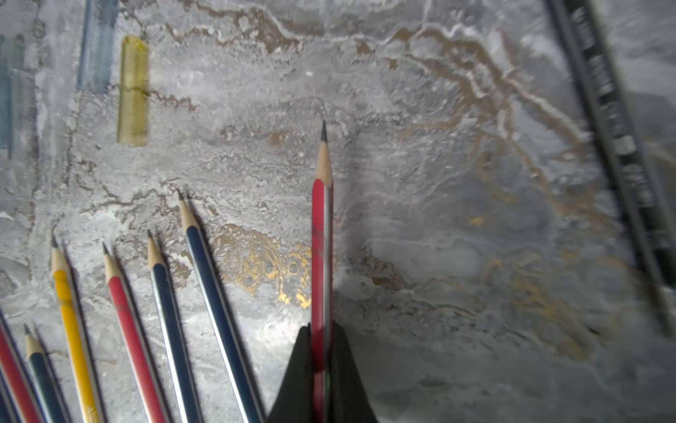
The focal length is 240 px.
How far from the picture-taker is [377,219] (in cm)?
9.4

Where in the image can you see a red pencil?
[321, 238]

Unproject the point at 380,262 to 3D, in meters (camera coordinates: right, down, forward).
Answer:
(0.021, 0.021, 0.095)

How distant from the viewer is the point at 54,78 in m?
0.14

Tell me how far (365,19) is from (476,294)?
10.6cm

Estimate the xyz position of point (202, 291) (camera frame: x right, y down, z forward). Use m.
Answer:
(-0.057, 0.036, 0.109)

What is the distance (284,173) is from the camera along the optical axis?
0.10 m

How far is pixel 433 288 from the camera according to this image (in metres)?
0.09

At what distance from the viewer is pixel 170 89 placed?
0.12 metres

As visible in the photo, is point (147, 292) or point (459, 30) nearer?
point (459, 30)

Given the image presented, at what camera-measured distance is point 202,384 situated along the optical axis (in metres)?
0.12

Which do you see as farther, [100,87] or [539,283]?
[100,87]

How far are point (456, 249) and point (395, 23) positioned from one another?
0.271 feet

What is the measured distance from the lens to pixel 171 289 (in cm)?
12.0

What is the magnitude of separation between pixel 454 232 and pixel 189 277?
0.12 meters

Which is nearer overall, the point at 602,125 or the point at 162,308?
the point at 602,125

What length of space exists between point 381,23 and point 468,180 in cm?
6.5

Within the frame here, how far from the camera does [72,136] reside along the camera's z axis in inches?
5.25
